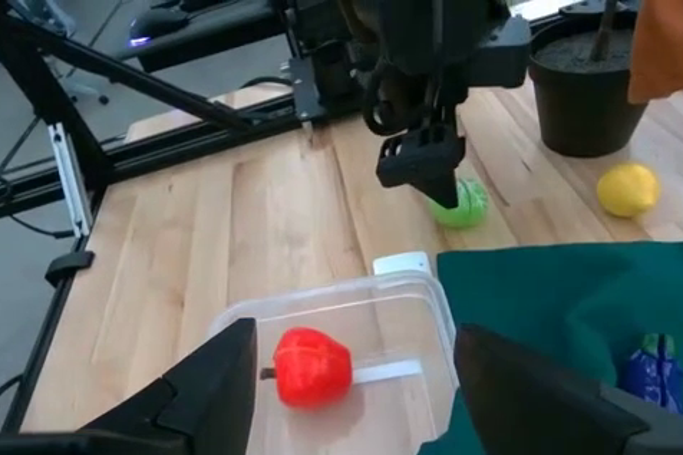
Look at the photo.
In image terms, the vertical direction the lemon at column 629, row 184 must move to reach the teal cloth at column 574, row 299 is down.
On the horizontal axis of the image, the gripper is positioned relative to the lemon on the left.
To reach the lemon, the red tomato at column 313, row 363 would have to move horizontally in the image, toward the right.
